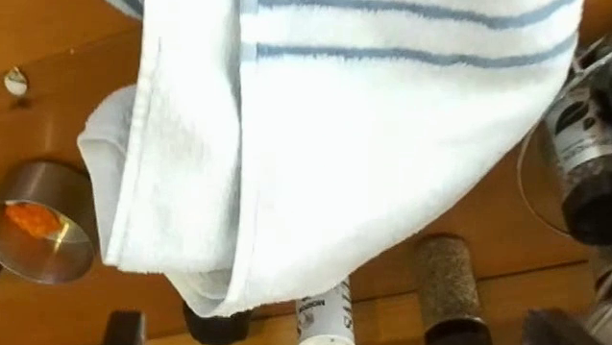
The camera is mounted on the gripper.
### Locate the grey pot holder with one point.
I don't see any grey pot holder in this image.

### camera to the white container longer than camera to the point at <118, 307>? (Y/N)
N

